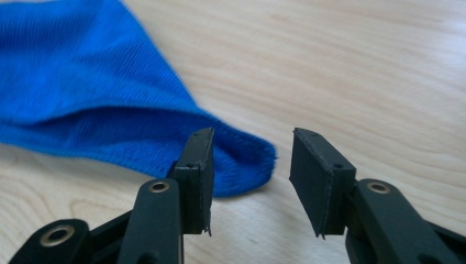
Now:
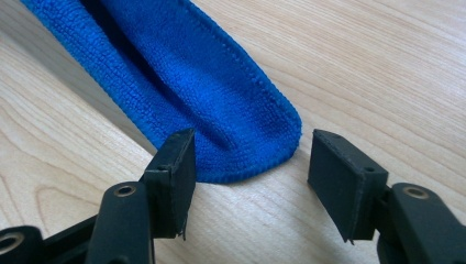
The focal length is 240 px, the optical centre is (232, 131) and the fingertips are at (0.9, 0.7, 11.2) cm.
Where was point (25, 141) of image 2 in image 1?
[58, 167]
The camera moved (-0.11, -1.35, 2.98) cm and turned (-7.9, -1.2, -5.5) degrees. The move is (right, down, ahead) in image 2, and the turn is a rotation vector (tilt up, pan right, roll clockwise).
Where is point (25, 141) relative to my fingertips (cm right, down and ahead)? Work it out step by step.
Match in image 1: (58, 167)
Lens distortion: small
With the camera's turn undone = (58, 167) rotated by (7.9, 1.2, 5.5) degrees = (66, 117)
Shift in x = 66 - 25 = 41 px
Pixels from centre = 66 - 232 = -166 px
Depth = (focal length · move right - pixels from centre · move ahead) / shift = (240 · (-0.11) - (-166) · 2.98) / 41 = (-26.4 - (-494.68)) / 41 = 468.28 / 41 = 11.4 cm
Right of the camera = (x - centre x) · depth / focal length = (25 - 232) · 11.4 / 240 = -9.8 cm
Down from the camera = (y - centre y) · depth / focal length = (141 - 131) · 11.4 / 240 = 0.5 cm
From the fingertips = (right, down, depth) - fingertips = (-9.8, 0.5, 11.4) - (0.9, 0.7, 11.2) = (-10.7, -0.2, 0.2) cm
Between the fingers? no
